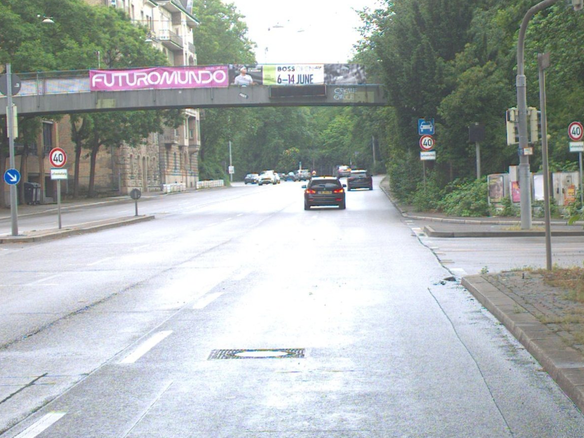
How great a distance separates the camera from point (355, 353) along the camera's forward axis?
48.3 feet

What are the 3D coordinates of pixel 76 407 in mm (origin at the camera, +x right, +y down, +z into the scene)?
(-1444, 1251, 11471)

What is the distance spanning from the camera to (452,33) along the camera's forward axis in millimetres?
63808

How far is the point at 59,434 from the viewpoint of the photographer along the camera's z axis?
10259 mm

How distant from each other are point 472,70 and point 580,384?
5067cm

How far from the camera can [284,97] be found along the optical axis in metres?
74.7

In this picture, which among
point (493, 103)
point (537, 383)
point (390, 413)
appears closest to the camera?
point (390, 413)

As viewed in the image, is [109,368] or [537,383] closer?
[537,383]

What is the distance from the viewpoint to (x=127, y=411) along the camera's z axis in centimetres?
1129

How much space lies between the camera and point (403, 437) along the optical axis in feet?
33.0

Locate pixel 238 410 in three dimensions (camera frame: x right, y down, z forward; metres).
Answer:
(-0.34, 1.24, 11.14)

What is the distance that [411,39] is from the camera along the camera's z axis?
65420 millimetres

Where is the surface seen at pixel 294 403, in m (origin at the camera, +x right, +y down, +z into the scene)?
(0.02, 1.23, 11.48)

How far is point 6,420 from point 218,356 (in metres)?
3.93

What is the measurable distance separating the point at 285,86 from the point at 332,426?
6399cm

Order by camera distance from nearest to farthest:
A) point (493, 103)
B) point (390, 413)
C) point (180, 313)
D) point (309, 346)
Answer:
point (390, 413), point (309, 346), point (180, 313), point (493, 103)

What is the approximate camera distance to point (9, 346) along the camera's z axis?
1619 centimetres

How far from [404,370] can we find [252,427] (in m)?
3.05

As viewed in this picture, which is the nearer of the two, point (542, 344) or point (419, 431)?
point (419, 431)

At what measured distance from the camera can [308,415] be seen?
35.9 feet

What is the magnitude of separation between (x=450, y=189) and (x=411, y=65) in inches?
206

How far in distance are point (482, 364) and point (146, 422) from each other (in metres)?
3.84
